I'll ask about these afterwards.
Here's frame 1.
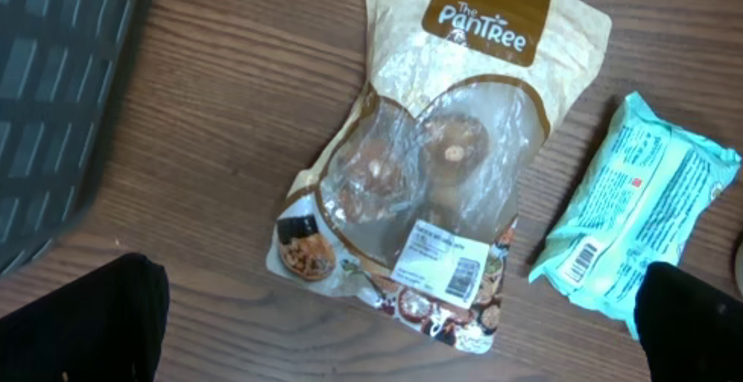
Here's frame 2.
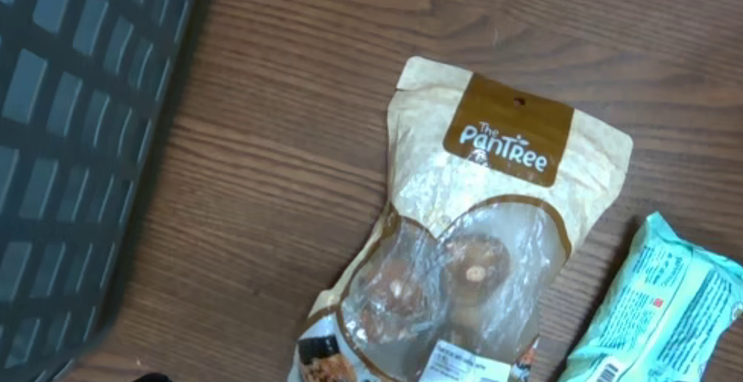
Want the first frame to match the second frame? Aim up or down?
up
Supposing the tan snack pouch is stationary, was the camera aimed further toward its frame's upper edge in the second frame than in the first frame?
yes
